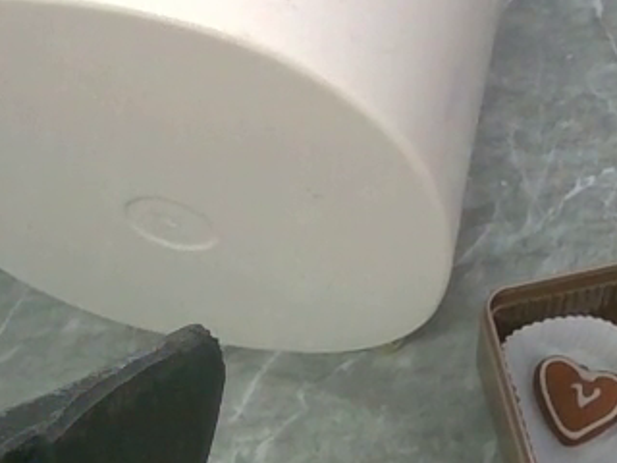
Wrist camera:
The distance between the lens and point x=24, y=97 is 30.3 centimetres.
The distance between the lens and point x=334, y=240 is 33.5 centimetres.
The distance between the lens and point x=108, y=120 is 30.2 centimetres.
The distance between the lens and point x=616, y=415 is 40.1 centimetres.
